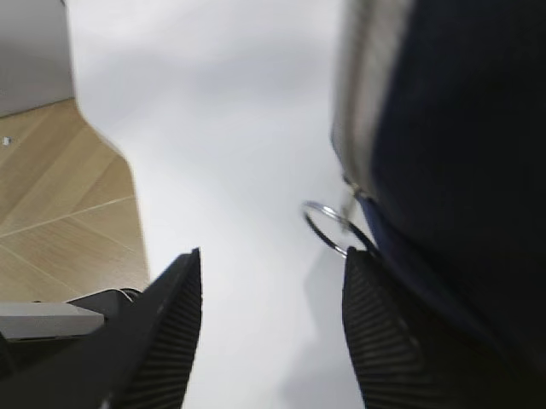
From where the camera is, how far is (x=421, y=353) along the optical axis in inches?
2.76

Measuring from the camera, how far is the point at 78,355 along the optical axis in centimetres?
7.0

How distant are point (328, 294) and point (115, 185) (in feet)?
3.907

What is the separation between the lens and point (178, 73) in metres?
0.271

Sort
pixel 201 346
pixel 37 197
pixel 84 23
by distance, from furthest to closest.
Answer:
pixel 37 197 > pixel 84 23 > pixel 201 346

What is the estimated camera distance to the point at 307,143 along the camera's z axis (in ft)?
0.760

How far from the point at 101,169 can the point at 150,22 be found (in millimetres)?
1105

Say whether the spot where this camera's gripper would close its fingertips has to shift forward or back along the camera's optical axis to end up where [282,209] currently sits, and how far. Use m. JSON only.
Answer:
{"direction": "forward", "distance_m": 0.093}

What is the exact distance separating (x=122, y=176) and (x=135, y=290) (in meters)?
0.382

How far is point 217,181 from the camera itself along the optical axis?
22.7 cm

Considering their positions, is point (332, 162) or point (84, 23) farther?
point (84, 23)

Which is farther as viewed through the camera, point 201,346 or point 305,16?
point 305,16

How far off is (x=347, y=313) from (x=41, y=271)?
4.125 ft

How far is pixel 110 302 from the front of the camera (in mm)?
951

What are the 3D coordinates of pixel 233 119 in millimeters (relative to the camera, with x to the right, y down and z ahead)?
(-25, -41, 247)

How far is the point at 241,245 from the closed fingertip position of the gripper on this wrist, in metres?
0.087

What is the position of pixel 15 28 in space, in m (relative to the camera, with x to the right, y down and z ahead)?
(-0.743, -0.461, 1.207)

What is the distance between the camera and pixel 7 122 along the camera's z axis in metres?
1.464

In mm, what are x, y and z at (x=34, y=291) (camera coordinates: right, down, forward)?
(-649, 278, 1140)

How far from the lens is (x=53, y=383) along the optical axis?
6.1 cm

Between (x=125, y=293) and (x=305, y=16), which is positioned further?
(x=125, y=293)

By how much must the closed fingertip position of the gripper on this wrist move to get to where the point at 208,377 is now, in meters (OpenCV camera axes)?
(-0.027, 0.055, 0.059)

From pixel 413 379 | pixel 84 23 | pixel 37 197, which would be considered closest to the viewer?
pixel 413 379

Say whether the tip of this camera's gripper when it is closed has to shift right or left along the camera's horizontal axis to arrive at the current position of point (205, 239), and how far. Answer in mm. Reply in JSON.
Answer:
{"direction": "left", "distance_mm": 34}

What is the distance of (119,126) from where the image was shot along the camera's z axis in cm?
25.5

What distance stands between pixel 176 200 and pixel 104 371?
0.163 m

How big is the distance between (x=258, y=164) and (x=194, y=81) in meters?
0.078
